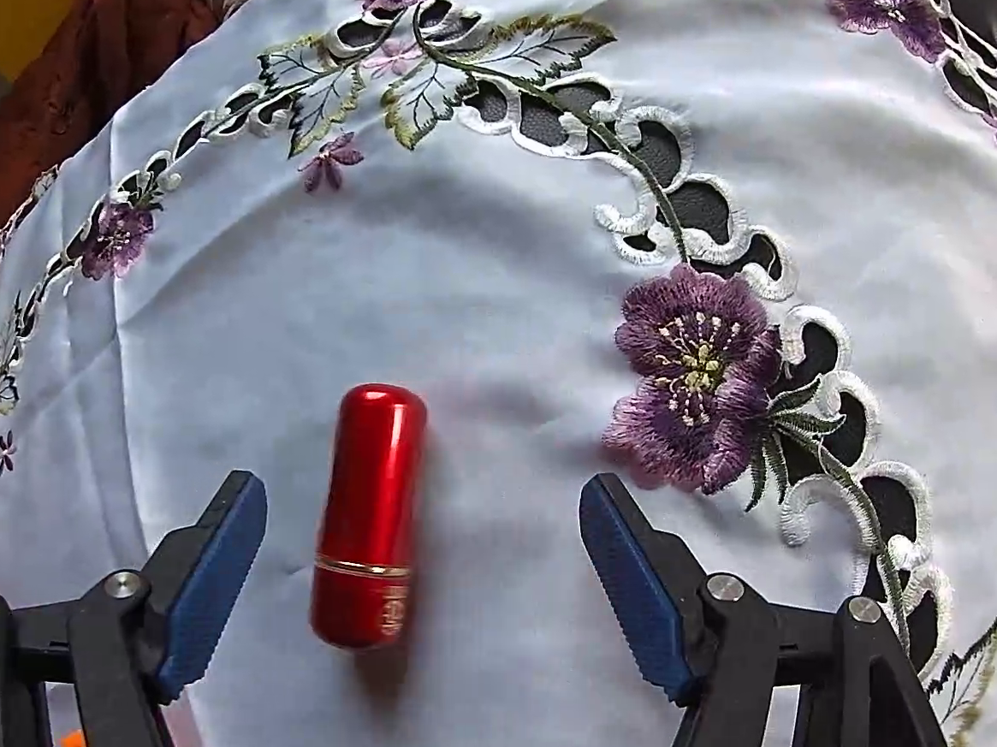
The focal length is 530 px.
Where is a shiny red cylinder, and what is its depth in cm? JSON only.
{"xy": [359, 598], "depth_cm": 12.0}
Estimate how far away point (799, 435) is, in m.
0.106
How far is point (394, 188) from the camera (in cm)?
18.3
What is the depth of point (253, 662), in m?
0.147
